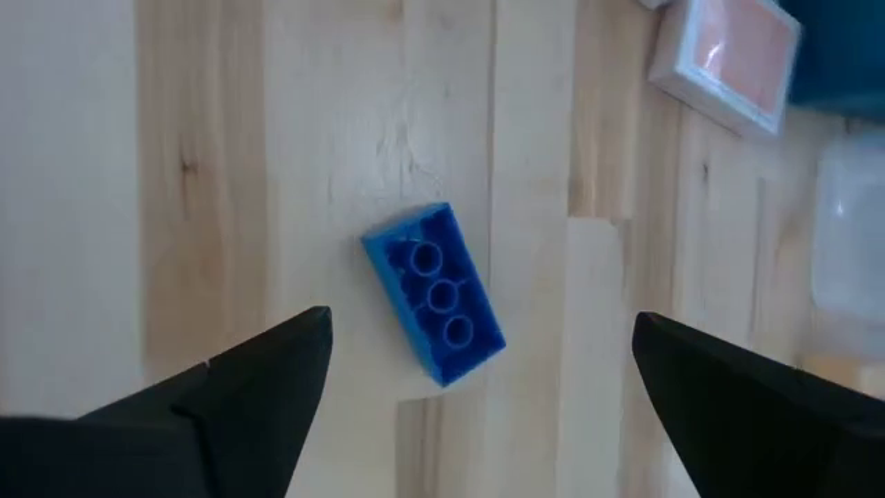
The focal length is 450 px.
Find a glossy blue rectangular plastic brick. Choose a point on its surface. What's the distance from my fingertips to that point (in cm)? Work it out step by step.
Where the fingertips would meet: at (486, 327), depth: about 10.9 cm
Glossy blue rectangular plastic brick: at (416, 249), depth: about 16.5 cm
Ahead = object depth - fingertip depth = 16.5 - 10.9 = 5.6 cm
Right of the fingertips: about -2.0 cm
Down from the fingertips: about -1.9 cm
Straight-line distance = sqrt(ahead^2 + right^2 + down^2) = sqrt(5.6^2 + (-2.0)^2 + (-1.9)^2) = 6.2 cm
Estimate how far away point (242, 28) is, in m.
0.154
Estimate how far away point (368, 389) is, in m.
0.183
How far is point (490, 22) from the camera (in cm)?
19.5
